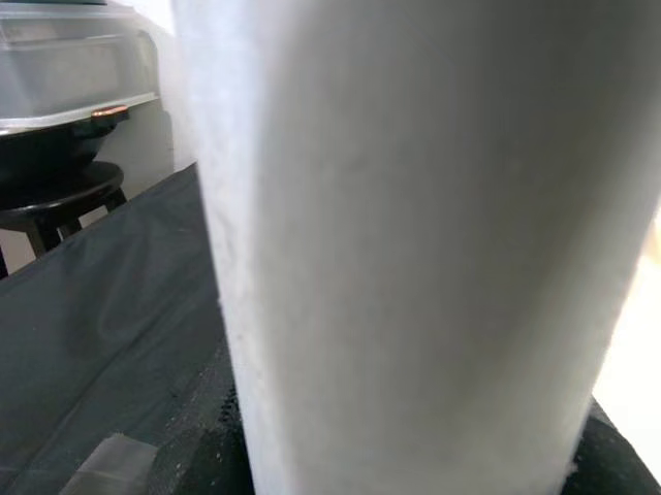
Camera distance of the spot at (x=153, y=293)? In inches, please. Round it. Answer: 14 in or so.
Give the depth of the spot at (x=503, y=244) relative to the camera. In inches, please. Round it. Answer: 2 in from the camera.
distance from camera to the spot at (x=29, y=119)? In inches, please. Round it. Answer: Close to 24 in.
